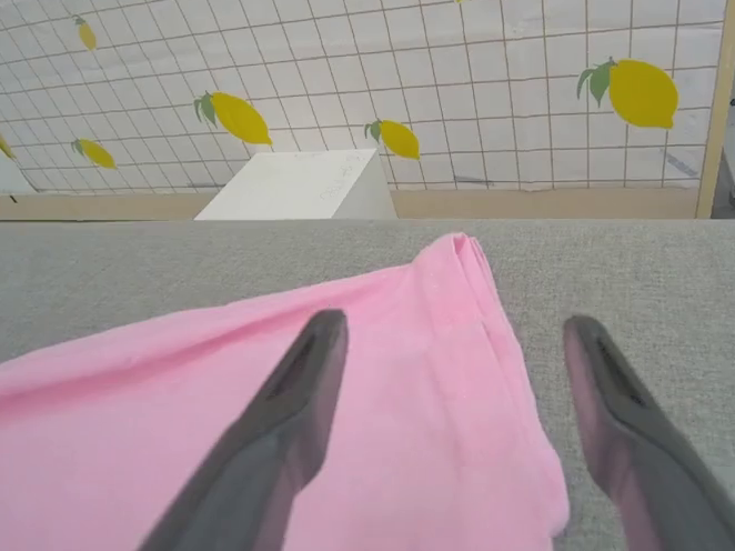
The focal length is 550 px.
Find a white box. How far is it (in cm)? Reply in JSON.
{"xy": [302, 186], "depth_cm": 78.0}
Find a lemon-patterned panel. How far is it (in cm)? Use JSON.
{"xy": [391, 24], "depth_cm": 69.1}
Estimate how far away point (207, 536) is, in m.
0.063
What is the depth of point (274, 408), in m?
0.083
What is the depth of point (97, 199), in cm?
107.7
